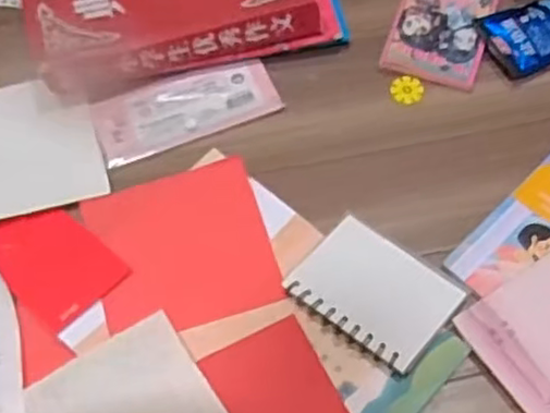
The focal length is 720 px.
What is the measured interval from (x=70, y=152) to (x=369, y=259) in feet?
0.98

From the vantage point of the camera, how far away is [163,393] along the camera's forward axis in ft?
1.80

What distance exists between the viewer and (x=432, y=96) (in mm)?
706

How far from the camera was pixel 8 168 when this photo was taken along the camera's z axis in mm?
705

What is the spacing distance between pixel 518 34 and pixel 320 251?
314 millimetres

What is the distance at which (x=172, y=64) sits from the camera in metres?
0.72

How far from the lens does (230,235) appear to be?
2.082 ft

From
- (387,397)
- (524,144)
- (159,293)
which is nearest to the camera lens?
(387,397)

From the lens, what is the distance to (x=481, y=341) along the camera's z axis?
56.1cm

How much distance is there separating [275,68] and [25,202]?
0.26m

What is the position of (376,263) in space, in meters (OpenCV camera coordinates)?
(0.084, 0.047, 0.596)

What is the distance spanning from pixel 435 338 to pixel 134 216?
281 mm

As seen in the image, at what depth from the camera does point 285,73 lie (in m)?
0.73

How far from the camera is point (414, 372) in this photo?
1.829 ft

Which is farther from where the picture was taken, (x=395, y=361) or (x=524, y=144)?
(x=524, y=144)

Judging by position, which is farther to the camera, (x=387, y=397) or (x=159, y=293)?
(x=159, y=293)

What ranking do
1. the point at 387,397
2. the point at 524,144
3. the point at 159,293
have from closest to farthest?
the point at 387,397
the point at 159,293
the point at 524,144

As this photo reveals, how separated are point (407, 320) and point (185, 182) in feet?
0.78

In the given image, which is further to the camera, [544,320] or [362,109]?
[362,109]

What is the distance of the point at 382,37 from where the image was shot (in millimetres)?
748

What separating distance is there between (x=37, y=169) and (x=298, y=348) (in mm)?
296

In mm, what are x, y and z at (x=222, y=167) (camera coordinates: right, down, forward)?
(-45, -33, 674)

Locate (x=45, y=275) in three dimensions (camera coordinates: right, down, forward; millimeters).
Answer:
(-189, 60, 635)
